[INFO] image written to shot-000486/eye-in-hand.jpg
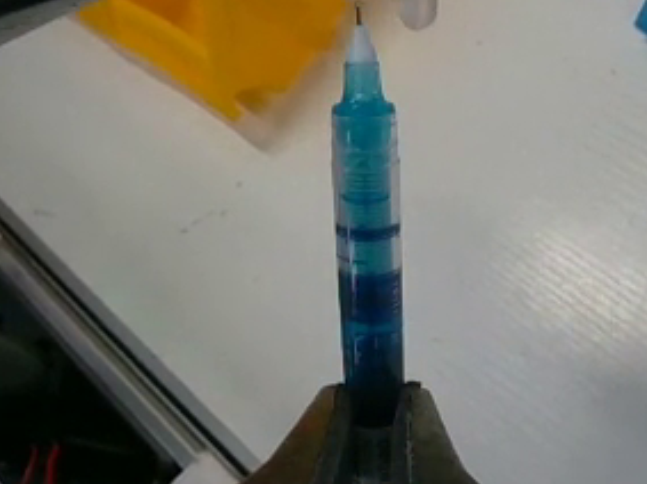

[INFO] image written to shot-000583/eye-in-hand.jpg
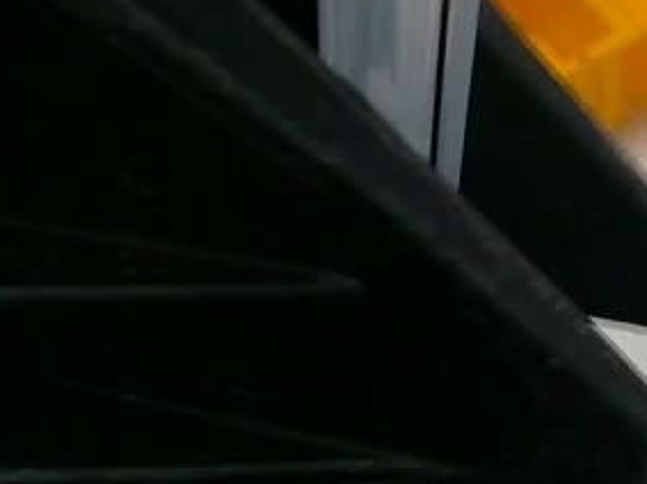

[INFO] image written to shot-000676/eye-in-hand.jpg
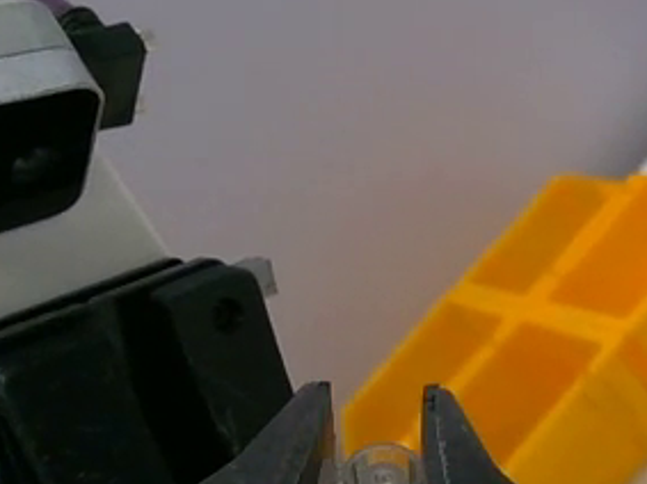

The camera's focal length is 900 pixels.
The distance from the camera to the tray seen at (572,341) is 58.1 centimeters.
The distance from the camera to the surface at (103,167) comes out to 19.9 centimeters.
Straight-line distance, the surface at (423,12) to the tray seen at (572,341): 37.7 centimeters.
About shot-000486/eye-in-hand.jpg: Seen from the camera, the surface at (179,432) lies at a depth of 40.3 centimeters.
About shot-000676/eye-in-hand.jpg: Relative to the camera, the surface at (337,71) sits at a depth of 80.5 centimeters.
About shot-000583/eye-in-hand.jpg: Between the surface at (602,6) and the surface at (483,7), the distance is 41.2 centimeters.
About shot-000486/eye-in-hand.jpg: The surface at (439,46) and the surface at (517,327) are 13.9 centimeters apart.
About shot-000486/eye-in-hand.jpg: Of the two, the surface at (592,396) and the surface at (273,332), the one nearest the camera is the surface at (592,396).
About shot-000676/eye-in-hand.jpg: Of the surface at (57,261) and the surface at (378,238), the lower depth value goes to the surface at (57,261).
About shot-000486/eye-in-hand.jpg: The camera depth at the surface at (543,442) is 31.3 centimeters.
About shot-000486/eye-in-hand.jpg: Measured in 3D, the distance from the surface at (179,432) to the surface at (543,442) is 16.9 centimeters.
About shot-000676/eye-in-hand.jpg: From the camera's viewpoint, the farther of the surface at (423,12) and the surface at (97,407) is the surface at (423,12).
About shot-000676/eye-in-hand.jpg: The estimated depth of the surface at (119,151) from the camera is 75.1 centimeters.
